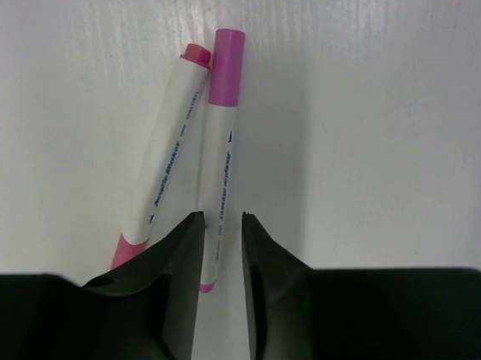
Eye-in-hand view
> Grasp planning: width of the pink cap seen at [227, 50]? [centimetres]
1.2 centimetres.
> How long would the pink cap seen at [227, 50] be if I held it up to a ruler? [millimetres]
30 millimetres.
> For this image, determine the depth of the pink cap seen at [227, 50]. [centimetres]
13.3 centimetres.
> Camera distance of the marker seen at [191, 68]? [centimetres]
13.4 centimetres.
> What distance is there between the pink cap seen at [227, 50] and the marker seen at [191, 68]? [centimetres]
1.6 centimetres.
